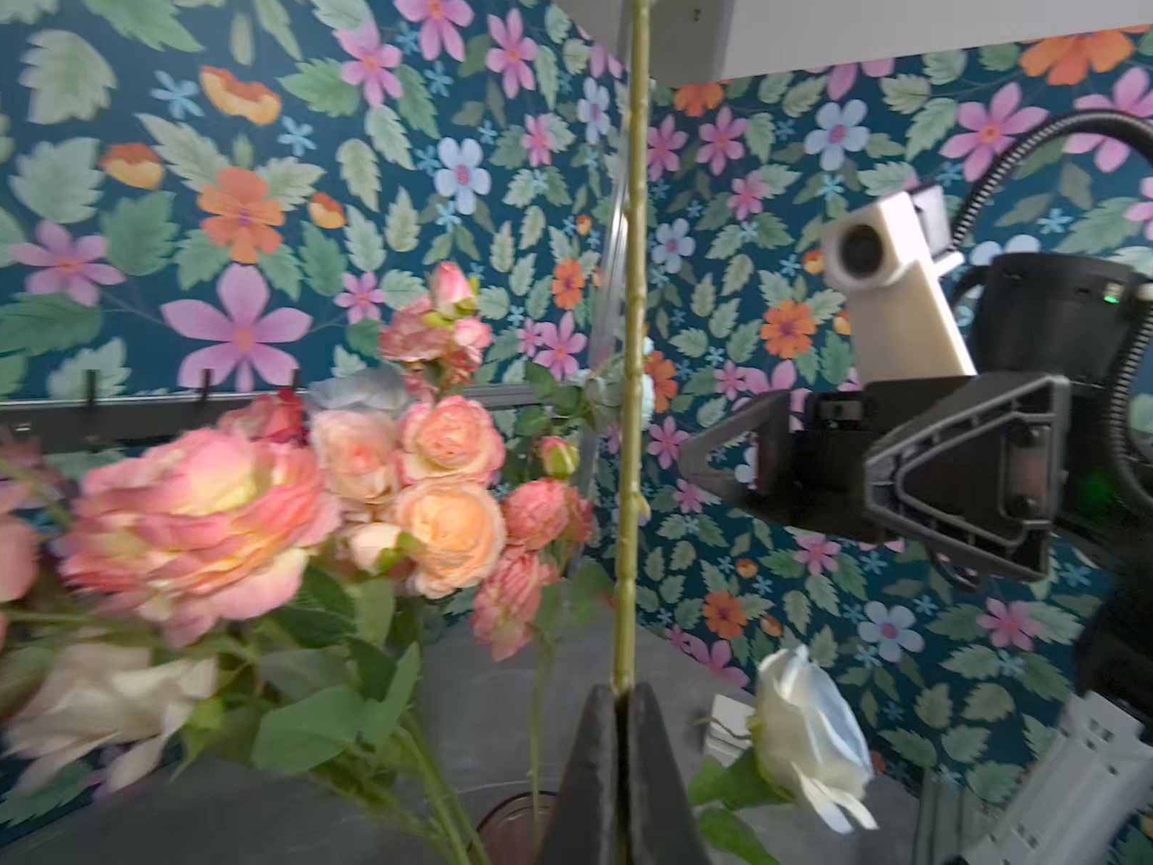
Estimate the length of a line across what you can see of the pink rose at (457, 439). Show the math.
Real size: about 6.9 cm
Opposite edges: (401, 438), (502, 440)
Size in pixels = sqrt((502 - 401)^2 + (440 - 438)^2) = 101 px
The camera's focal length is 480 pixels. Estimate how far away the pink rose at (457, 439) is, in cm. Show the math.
Distance from the camera = focal length * real size / size in pixels = 480 * 6.9 / 101 = 32.8 cm
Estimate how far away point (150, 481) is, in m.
0.16
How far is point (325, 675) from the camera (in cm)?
19.7
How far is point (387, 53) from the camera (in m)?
0.55
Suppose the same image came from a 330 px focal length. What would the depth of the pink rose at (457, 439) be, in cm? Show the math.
Distance from the camera = focal length * real size / size in pixels = 330 * 6.9 / 101 = 22.5 cm
